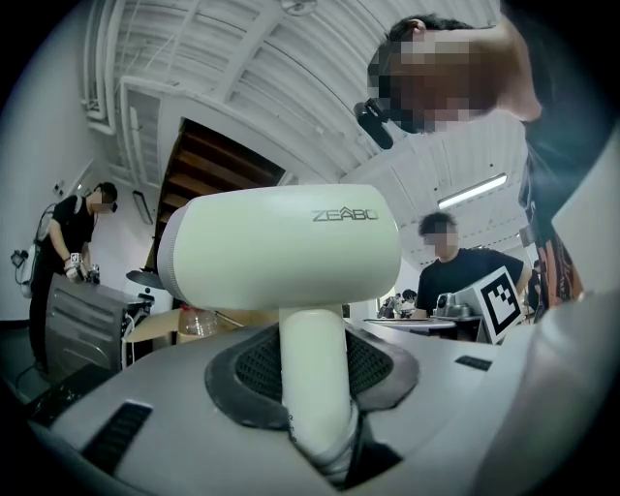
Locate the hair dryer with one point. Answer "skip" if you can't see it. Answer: (281, 247)
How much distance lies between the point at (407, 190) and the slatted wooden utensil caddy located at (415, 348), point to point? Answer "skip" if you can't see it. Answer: skip
